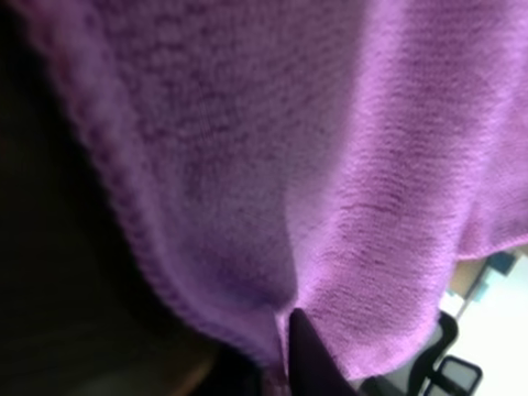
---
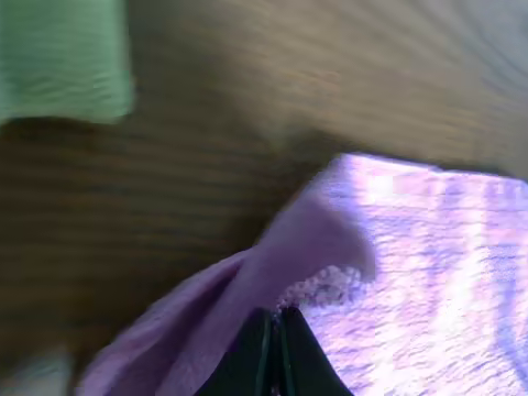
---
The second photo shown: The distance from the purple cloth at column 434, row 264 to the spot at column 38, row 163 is 17.5 centimeters.
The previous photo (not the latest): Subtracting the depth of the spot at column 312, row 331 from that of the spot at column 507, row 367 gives 175.2 centimeters.
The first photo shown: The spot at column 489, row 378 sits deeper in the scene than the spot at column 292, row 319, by 170.5 centimeters.
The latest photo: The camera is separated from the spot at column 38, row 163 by 9.6 centimeters.
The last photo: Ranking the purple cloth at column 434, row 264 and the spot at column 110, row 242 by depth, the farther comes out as the purple cloth at column 434, row 264.
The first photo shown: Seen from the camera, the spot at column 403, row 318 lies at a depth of 14.1 centimeters.
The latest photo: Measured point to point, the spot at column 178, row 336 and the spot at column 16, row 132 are 7.3 centimeters apart.
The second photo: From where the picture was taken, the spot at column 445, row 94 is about 20.0 centimeters away.
